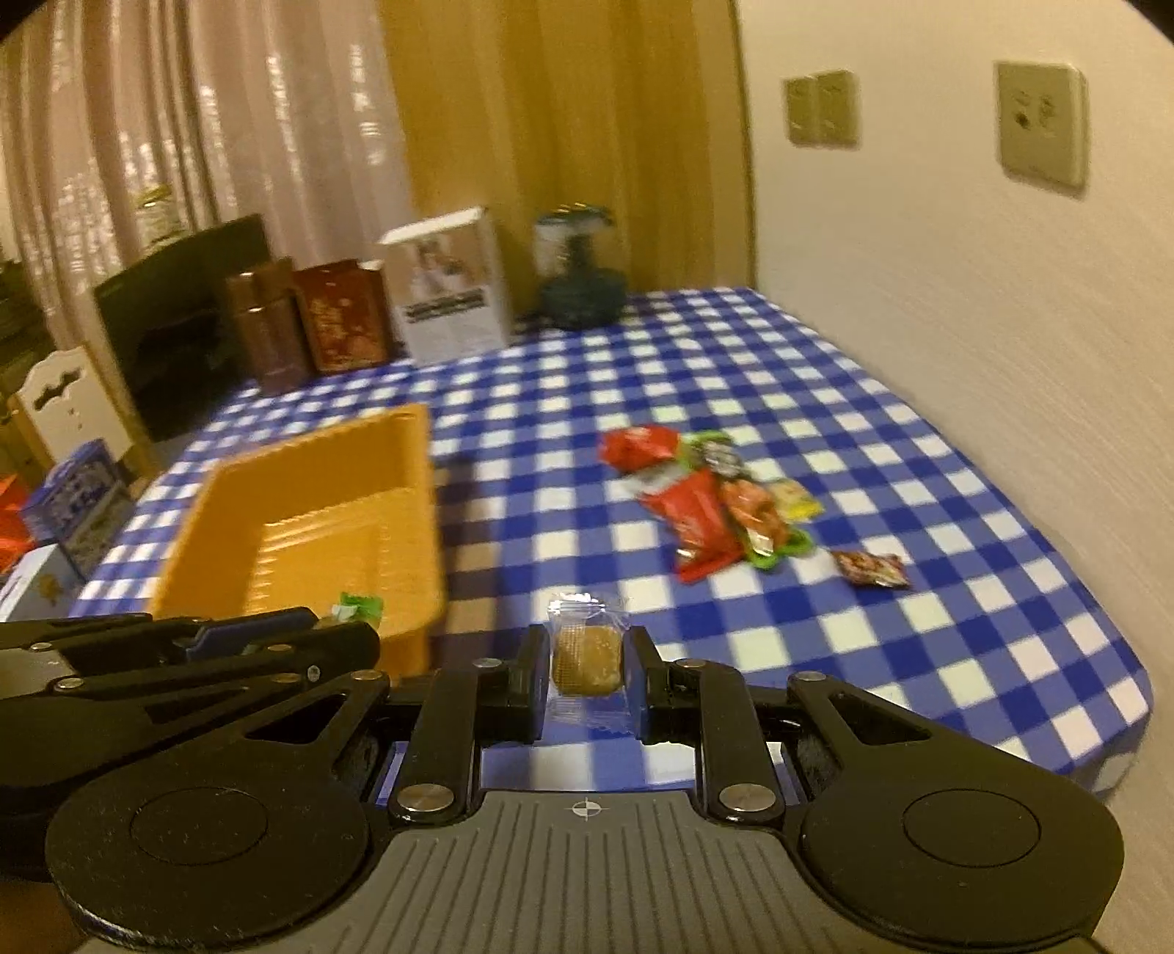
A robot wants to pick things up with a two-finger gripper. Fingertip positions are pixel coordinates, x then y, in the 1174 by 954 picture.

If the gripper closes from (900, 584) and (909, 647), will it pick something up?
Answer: No

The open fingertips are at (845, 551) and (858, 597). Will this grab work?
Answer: Yes

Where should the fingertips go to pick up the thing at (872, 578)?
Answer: [[856, 547], [861, 602]]

